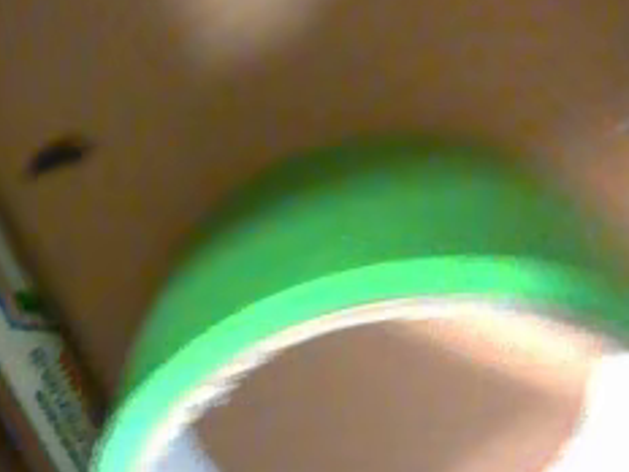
the surface at [464, 443] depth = 6.7 inches
the green tape roll at [454, 451] camera distance = 6.7 inches
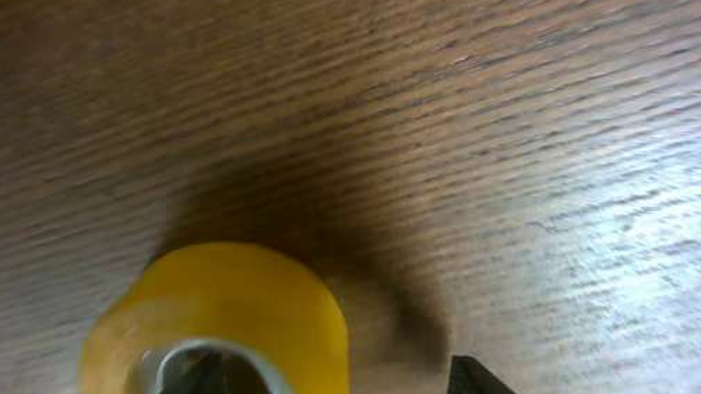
the roll at [233, 344] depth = 3.1 inches
the surface at [679, 98] camera distance = 3.1 inches
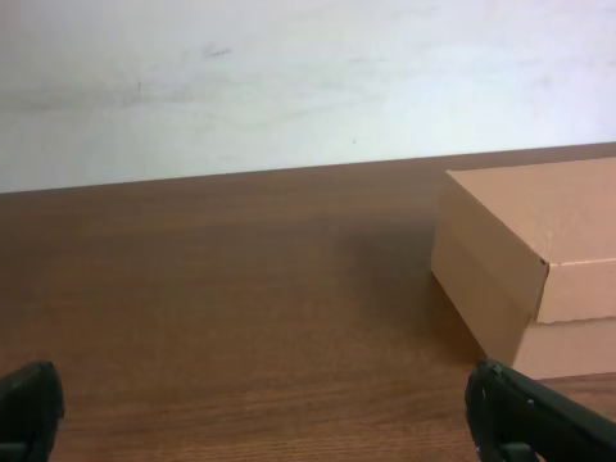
the white wall at [243, 77] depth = 22.0 inches
the surface at [180, 299] camera distance = 14.9 inches
